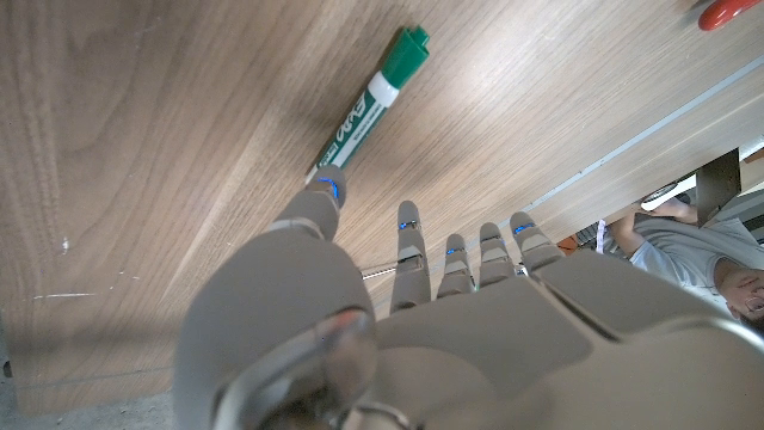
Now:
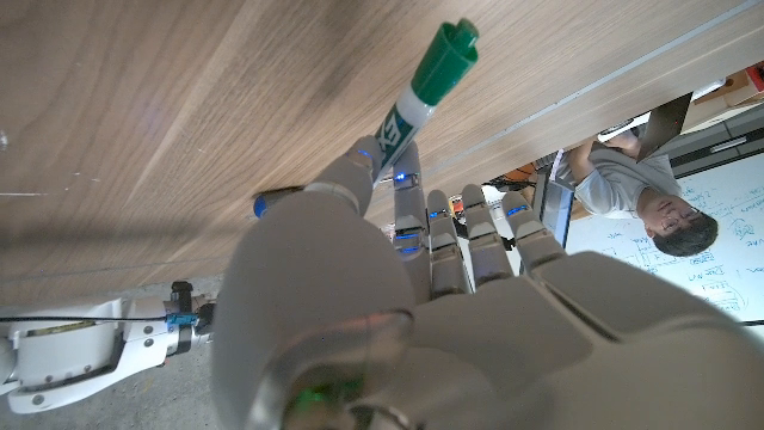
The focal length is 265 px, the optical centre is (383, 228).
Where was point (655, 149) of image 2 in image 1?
[717, 212]
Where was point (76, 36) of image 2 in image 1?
[132, 153]
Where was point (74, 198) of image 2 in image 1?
[116, 297]
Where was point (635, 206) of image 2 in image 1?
[712, 281]
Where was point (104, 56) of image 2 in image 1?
[152, 167]
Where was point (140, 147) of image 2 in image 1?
[176, 244]
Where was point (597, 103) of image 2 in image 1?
[627, 169]
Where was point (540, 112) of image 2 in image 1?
[564, 183]
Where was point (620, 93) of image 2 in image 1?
[649, 157]
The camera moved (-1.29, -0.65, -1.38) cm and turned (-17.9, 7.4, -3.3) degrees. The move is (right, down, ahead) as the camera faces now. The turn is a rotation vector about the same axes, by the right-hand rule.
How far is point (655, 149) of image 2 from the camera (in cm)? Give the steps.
Match in image 1: (717, 212)
Lens distortion: small
With the camera's turn undone = (717, 212) rotated by (17.9, -7.4, 3.3) degrees = (657, 150)
Shift in x = 657 - 655 = 2 px, too small to triangulate
Depth by eye ≈ 62.5 cm
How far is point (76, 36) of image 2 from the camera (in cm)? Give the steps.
Match in image 1: (132, 153)
Lens distortion: small, but non-square pixels can throw off triangulation
Depth by eye ≈ 12.8 cm
